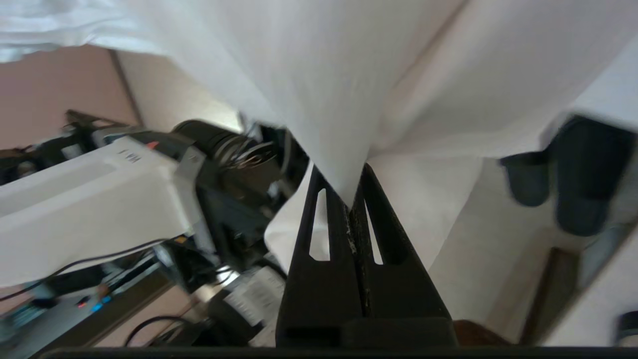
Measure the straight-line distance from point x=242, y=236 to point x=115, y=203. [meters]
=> 0.188 m.
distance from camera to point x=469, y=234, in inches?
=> 39.1 in.
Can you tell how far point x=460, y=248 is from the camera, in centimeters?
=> 104.1 cm.
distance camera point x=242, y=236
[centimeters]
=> 38.5 cm.
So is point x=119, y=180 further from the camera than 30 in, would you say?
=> No.
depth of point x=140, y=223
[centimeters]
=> 45.5 cm.
